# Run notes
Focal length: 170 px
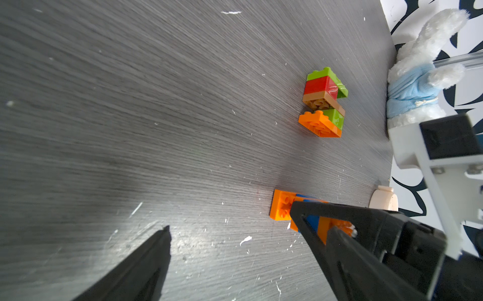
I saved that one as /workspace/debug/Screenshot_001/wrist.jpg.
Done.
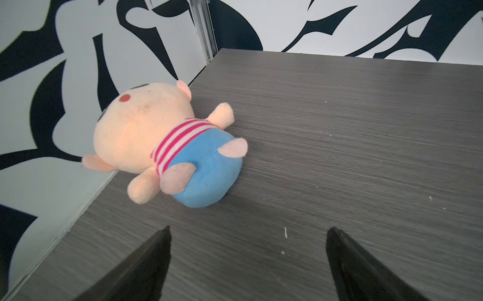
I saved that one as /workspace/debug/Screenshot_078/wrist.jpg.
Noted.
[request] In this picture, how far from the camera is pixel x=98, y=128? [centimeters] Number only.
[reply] 17.5
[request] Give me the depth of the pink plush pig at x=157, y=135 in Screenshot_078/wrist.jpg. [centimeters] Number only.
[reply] 16.9
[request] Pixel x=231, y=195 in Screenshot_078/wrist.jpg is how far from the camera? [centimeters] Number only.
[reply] 20.4
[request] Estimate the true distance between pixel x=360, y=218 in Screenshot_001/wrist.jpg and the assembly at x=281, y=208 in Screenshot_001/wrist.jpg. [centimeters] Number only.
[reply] 9.0
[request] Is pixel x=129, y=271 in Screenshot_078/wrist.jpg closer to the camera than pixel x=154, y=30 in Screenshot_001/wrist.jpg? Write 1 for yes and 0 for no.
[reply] 1
